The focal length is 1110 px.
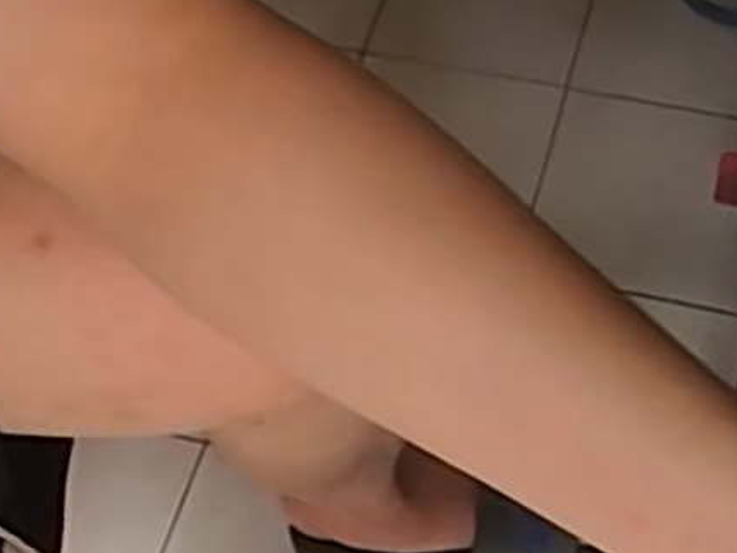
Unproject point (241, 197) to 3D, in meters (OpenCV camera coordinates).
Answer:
(-0.031, -0.020, 0.289)

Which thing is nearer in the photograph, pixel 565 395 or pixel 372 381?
pixel 565 395

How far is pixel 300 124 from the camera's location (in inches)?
11.35

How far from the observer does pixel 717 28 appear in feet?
3.187

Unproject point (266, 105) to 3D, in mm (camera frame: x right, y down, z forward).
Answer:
(-26, -44, 289)

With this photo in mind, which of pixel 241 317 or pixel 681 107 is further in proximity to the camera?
pixel 681 107

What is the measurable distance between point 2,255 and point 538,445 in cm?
18.7

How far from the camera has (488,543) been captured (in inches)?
30.43

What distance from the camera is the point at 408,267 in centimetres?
27.7

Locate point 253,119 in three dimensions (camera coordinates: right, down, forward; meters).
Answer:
(-0.028, -0.040, 0.289)

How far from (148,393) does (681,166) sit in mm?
710

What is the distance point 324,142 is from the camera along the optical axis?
0.288 m

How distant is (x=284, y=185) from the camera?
0.286 meters

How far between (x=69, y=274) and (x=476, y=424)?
0.146 metres

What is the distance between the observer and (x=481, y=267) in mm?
276

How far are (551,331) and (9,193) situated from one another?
0.603 feet

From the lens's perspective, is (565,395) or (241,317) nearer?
(565,395)

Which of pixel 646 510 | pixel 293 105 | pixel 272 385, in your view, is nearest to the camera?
pixel 646 510

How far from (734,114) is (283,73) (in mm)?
739

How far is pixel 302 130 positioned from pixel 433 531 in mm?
533

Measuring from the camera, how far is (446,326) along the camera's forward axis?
0.272m

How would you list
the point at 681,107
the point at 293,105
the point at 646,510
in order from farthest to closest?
the point at 681,107 → the point at 293,105 → the point at 646,510

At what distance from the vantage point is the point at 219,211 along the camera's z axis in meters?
0.292
